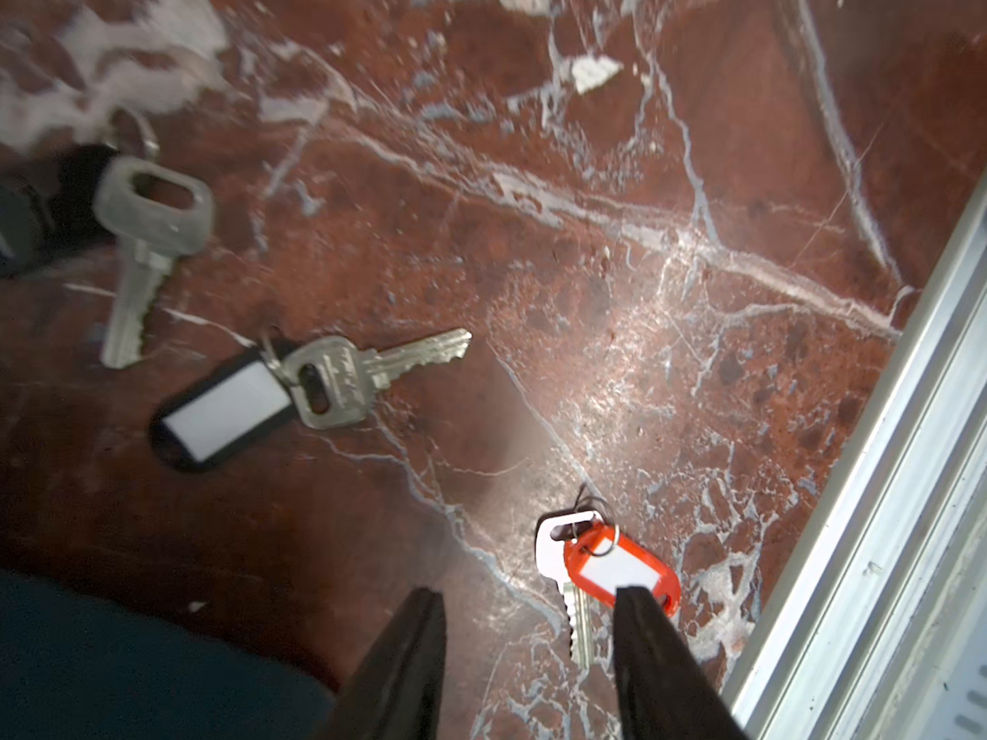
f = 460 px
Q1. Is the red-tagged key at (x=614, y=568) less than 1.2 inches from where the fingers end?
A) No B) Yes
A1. A) No

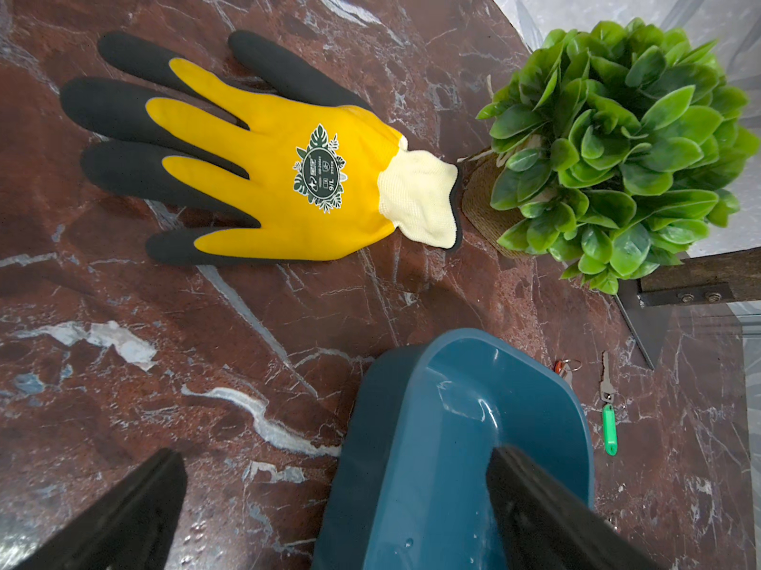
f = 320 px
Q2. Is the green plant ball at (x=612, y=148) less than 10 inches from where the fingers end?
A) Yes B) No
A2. A) Yes

